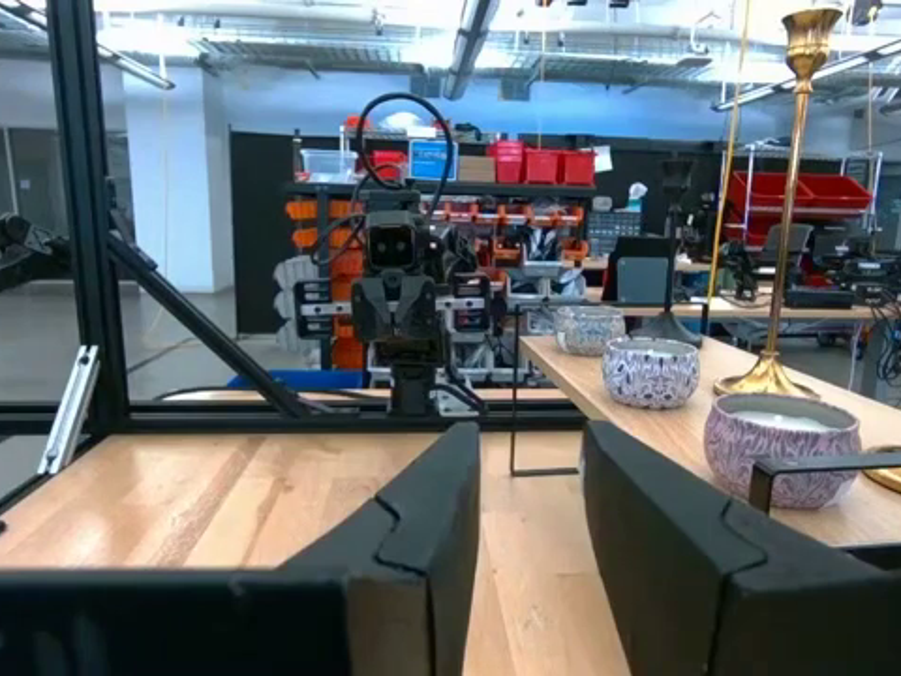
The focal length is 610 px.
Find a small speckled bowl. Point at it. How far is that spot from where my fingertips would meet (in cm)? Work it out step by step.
Where the fingertips would meet: pixel (529, 444), depth ≈ 10.9 cm
Small speckled bowl: pixel (590, 325), depth ≈ 51.3 cm
Forward = object depth − fingertip depth = 51.3 − 10.9 = 40.4 cm
Right of the fingertips ≈ 9.1 cm
Down from the fingertips ≈ -3.2 cm
Distance = √(forward² + right² + down²) = √(40.4² + 9.1² + (-3.2)²) = 41.5 cm
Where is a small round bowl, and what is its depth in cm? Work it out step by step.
Pixel: (648, 365)
Edge pixels: (603, 373), (699, 373)
Span in pixels = 699 − 603 = 96 px
True span ≈ 5.9 cm
Distance = focal length × true span / span in pixels = 610 × 5.9 / 96 = 37.5 cm
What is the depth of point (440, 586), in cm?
6.1
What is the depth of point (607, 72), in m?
4.745
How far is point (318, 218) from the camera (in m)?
2.742
